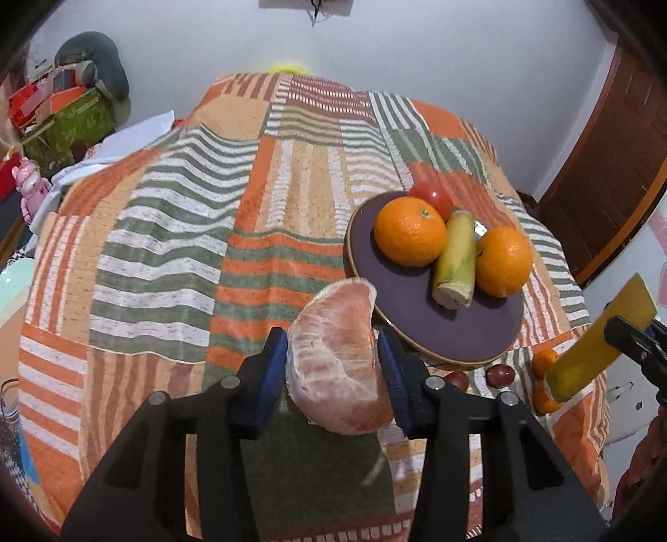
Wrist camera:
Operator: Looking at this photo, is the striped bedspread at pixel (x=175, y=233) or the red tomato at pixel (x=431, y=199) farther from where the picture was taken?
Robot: red tomato
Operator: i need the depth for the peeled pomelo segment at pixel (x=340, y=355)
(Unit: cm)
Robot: 10.7
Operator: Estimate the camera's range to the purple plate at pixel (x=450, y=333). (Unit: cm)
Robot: 19.1
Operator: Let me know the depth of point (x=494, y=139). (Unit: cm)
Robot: 129.7
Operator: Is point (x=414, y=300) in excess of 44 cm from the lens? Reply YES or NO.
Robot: NO
